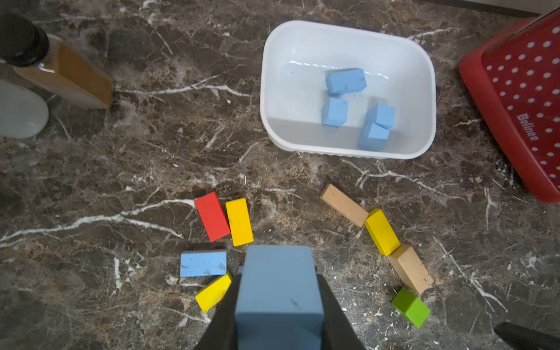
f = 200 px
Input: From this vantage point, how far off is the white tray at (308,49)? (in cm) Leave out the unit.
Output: 29.6
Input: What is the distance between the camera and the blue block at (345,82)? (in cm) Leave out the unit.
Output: 31.3
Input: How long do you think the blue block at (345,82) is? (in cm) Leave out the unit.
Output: 6.5
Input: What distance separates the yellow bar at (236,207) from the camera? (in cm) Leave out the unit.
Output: 27.9
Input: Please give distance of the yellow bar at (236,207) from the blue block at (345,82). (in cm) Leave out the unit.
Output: 24.9
